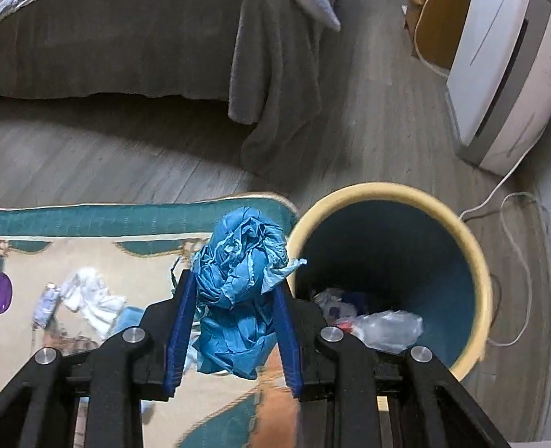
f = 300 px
Prompt: What's the extra depth of the bed at (150,32) beyond point (157,308)? Give it in centimetres. A rough figure will do. Reply in plain English.
Response: With point (157,308) set to zero depth, the bed at (150,32) sits at 42 centimeters.

Prompt: what's the real distance point (449,280) to point (320,312)
Give it in centimetres. A rough figure will do. Reply in plain English.
Response: Measured point to point, point (449,280) and point (320,312) are 34 centimeters apart.

Prompt: What depth does the camera see the small wrapper at (46,303) at? Give it in centimetres. A rough figure will do. Reply in plain English.
Response: The distance between the camera and the small wrapper at (46,303) comes out to 27 centimeters.

Prompt: Work out how far the round bin at (472,259) is from point (169,234). Give it in centimetres. A rough figure will do. Reply in plain English.
Response: Straight-line distance, the round bin at (472,259) to point (169,234): 37 centimeters.

Prompt: The patterned rug at (150,231) and the white crumpled cloth at (92,293): which is further from the camera? Reply in plain English.
Response: Comparing the white crumpled cloth at (92,293) and the patterned rug at (150,231), the more distant object is the patterned rug.

Prompt: Depth to point (363,284), please. Give it in centimetres. A rough figure will do. Reply in plain English.
Response: The estimated depth of point (363,284) from the camera is 49 centimeters.

Prompt: Guess how far the round bin at (472,259) is from the lens. Give it in centimetres. A rough figure will do. Reply in plain English.
Response: The round bin at (472,259) has a depth from the camera of 31 centimeters.

